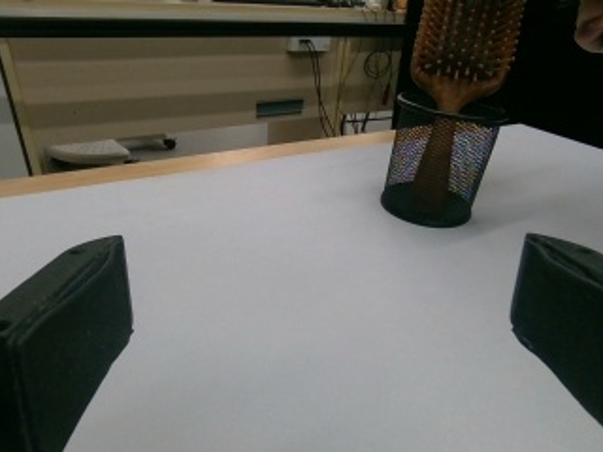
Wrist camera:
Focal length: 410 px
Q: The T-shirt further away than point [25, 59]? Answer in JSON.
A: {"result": null}
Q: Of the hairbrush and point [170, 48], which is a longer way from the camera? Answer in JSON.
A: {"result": "point [170, 48]"}
